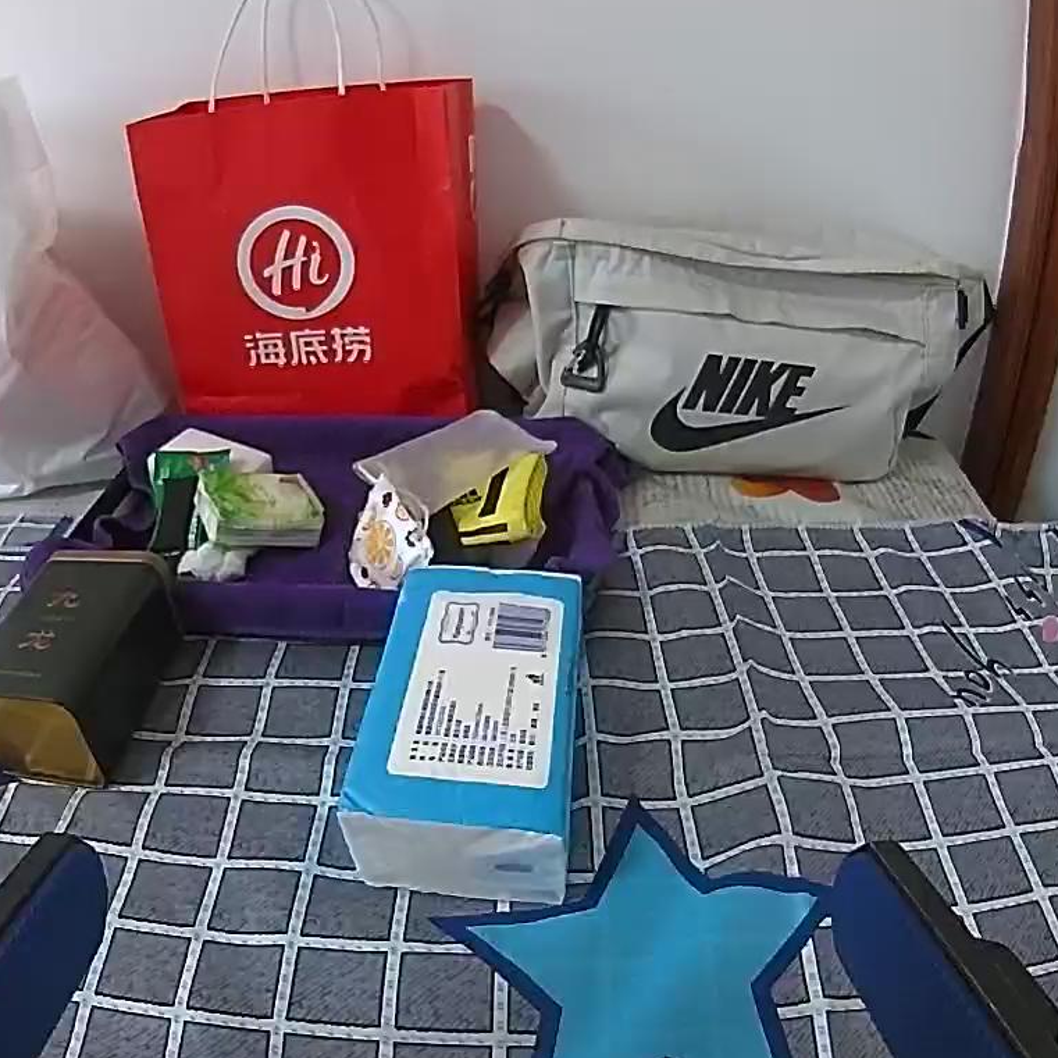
Q: the white plastic bag seen at column 2, row 381 or the blue tissue pack nearer to camera
A: the blue tissue pack
Q: Judging by the image, how wide do you think the blue tissue pack is?
A: 8.8 cm
Q: Please tell me the depth of the red paper bag seen at column 310, row 225 as seen from the camera.
A: 54.0 cm
